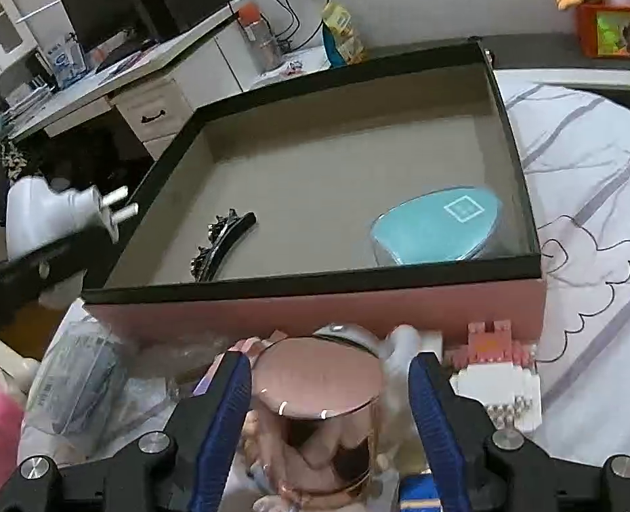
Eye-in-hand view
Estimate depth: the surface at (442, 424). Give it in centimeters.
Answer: Approx. 8.2 centimeters
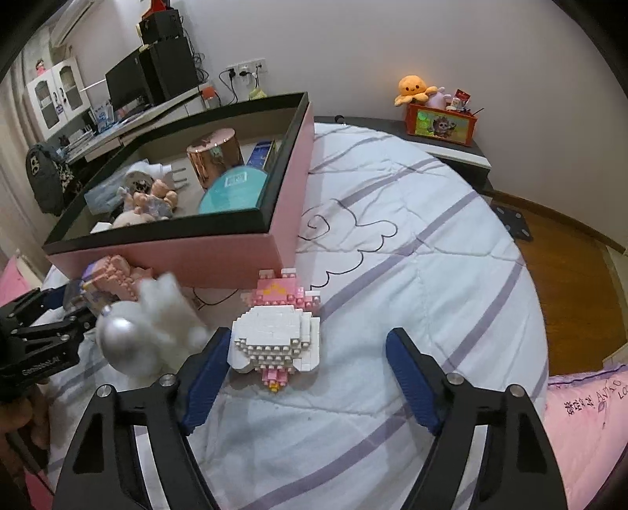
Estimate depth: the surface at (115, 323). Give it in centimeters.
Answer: Approx. 9.3 centimeters
